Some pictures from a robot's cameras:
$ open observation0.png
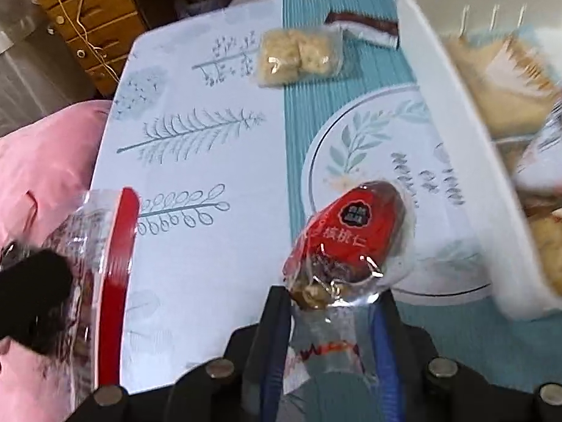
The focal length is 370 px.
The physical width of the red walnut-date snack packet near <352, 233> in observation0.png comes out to 2 inches.
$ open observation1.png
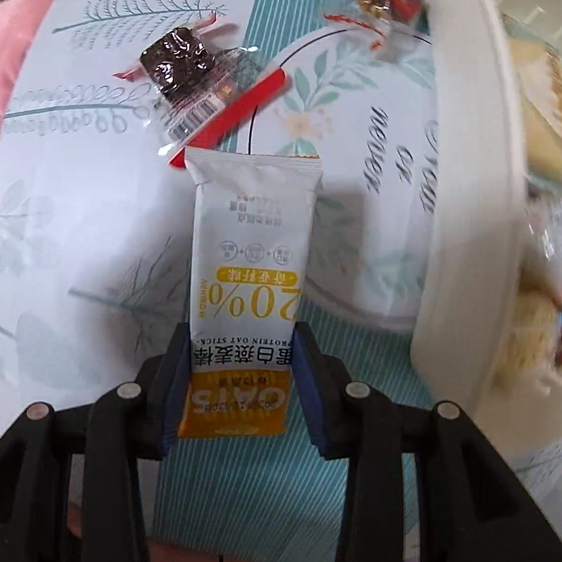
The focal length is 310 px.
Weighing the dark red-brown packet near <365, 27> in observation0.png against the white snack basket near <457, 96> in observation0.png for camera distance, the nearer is the white snack basket.
